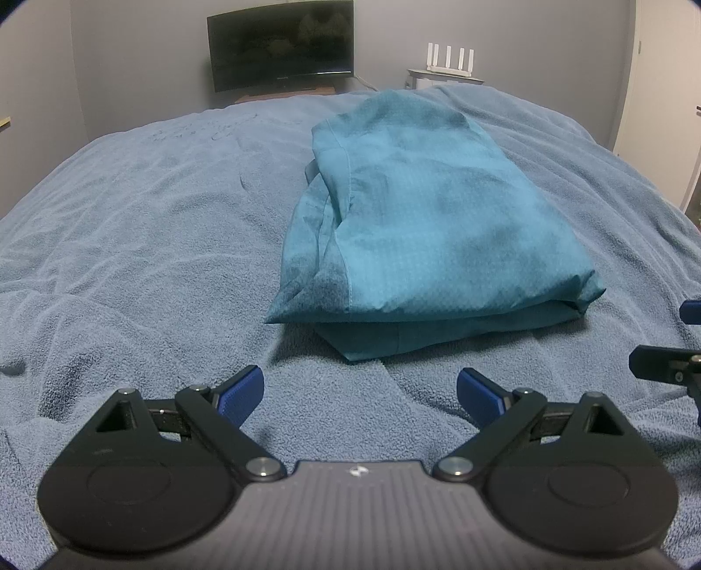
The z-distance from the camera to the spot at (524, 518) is 0.04 meters.
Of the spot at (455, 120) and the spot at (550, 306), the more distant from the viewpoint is the spot at (455, 120).
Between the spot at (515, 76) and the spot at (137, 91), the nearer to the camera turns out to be the spot at (137, 91).
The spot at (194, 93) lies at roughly 1.72 meters from the camera.
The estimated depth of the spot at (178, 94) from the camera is 1.69 meters.
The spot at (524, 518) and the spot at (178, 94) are 2.48 meters apart.
